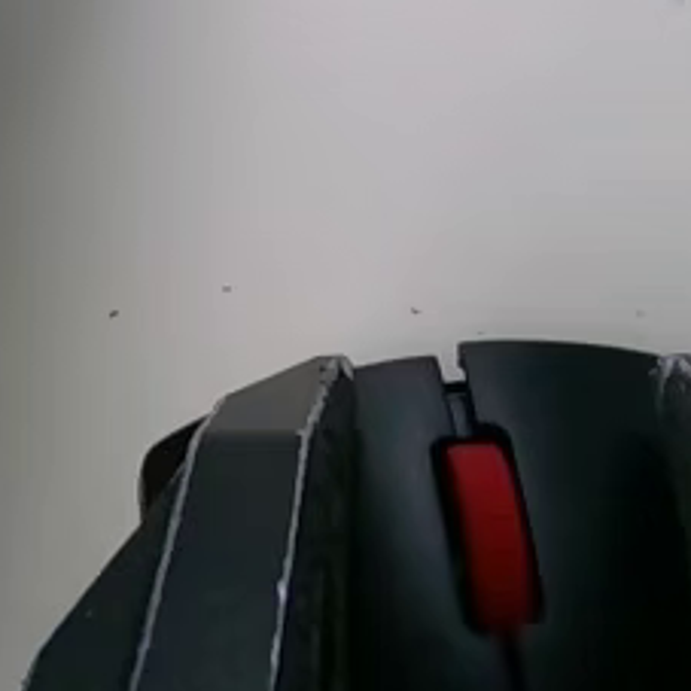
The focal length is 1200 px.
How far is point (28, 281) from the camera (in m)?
0.119
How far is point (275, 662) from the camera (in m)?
0.062
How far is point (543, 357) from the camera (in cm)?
10.4
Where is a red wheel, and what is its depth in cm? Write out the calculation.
Position in the image: (479, 525)
Opposite edges: (475, 444), (510, 632)
Span in pixels = √((510 - 475)² + (632 - 444)²) = 191 px
Actual span ≈ 1.5 cm
Depth = focal length · actual span / span in pixels = 1200 · 1.5 / 191 = 9.4 cm
